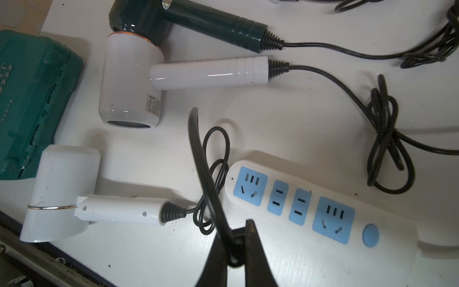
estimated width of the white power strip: 7.1 centimeters
